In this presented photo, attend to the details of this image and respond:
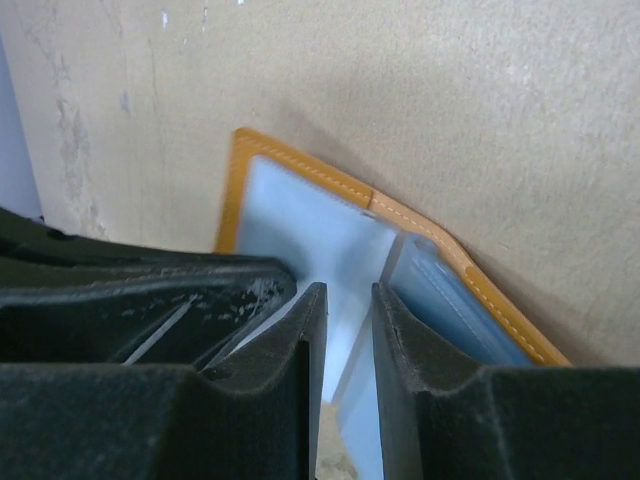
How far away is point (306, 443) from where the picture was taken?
0.101m

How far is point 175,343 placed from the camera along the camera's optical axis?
152 millimetres

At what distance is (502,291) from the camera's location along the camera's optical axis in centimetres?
12.2

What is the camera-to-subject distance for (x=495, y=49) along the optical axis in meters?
0.109

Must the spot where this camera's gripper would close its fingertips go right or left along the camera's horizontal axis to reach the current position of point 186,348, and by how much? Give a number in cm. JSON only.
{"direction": "left", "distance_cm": 5.6}

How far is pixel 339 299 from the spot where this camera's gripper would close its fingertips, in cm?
1.5

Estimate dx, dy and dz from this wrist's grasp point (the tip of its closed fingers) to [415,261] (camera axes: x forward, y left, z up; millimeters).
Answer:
(-13, -20, 11)

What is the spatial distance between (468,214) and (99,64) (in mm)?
297

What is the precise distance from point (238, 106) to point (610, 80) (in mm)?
151

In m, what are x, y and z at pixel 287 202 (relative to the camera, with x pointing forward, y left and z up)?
(0.158, 0.011, 0.013)

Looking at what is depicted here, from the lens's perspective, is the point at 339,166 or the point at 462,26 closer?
the point at 462,26

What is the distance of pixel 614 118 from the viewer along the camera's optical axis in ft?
0.302

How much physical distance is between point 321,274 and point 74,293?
0.257ft

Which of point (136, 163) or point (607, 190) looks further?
point (136, 163)

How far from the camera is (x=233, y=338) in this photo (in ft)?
0.515

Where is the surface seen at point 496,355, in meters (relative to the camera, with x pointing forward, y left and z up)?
(0.118, -0.050, -0.033)

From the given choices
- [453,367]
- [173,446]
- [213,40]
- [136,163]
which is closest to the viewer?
[173,446]

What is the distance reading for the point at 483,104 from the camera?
11.4 centimetres

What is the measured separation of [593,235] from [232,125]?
160mm

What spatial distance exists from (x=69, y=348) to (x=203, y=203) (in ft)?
0.392

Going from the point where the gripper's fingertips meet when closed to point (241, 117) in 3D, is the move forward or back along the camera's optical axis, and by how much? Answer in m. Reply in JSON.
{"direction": "forward", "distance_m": 0.052}

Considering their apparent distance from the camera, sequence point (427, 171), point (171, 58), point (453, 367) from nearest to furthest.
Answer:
point (453, 367) < point (427, 171) < point (171, 58)

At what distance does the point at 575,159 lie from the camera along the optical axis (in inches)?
3.94

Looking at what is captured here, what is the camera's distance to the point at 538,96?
10.3 centimetres

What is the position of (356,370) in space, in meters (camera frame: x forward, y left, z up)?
(0.172, -0.015, -0.052)

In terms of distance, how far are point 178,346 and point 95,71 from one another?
0.842ft

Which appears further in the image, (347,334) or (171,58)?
(171,58)
